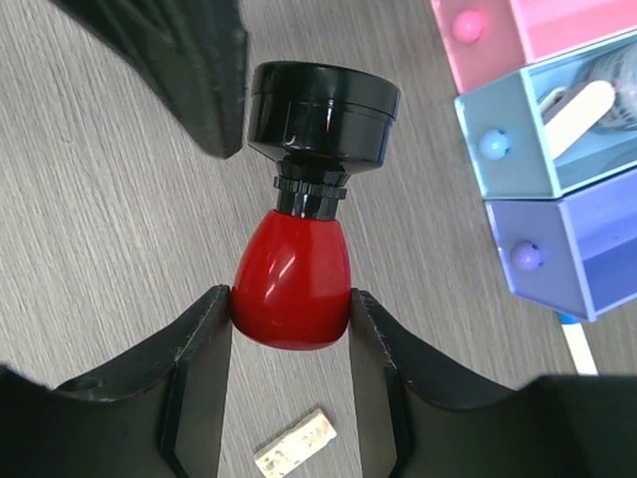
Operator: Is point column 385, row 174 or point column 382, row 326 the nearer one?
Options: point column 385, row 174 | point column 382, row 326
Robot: point column 382, row 326
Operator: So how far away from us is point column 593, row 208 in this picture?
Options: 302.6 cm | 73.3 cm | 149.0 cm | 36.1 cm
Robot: 36.1 cm
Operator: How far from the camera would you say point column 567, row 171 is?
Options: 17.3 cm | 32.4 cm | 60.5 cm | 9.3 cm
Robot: 32.4 cm
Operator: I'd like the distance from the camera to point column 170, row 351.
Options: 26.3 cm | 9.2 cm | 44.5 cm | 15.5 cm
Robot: 9.2 cm
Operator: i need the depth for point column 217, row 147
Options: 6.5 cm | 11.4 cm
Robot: 11.4 cm
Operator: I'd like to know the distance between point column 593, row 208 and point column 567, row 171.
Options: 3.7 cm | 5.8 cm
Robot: 5.8 cm
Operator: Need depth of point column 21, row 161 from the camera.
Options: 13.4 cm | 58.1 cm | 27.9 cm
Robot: 27.9 cm
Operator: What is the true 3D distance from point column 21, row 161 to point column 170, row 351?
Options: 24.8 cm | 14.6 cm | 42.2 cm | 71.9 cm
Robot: 24.8 cm
